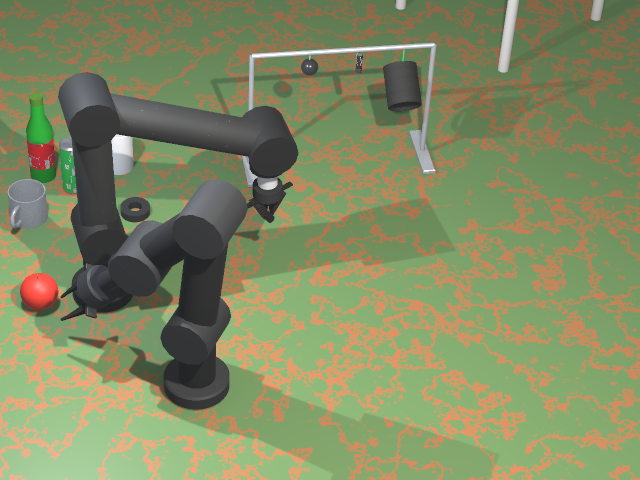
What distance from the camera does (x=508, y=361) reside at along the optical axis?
3.318m

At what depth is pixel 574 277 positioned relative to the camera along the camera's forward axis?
11.556 feet

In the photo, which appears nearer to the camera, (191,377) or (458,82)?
(191,377)

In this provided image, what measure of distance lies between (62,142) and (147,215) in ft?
0.838

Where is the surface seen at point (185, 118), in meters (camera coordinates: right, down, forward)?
(-0.270, -0.244, 3.145)

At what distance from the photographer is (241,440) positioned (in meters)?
3.122

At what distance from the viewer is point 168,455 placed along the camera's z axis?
308.5 centimetres

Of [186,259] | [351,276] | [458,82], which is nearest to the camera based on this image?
[186,259]

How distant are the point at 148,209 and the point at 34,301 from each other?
1.319 ft

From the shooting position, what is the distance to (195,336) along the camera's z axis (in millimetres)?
3042

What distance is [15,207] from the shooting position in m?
3.511

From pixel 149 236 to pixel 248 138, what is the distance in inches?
13.73

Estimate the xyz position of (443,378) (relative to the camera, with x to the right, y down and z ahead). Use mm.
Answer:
(258, 289, 3272)

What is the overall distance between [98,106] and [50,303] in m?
0.531

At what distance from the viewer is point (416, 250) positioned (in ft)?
11.700

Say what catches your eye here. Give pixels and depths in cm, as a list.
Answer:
- bottle [40,142]: 360.4 cm

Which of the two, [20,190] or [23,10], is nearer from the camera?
[20,190]

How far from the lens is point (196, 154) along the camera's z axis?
3.789m
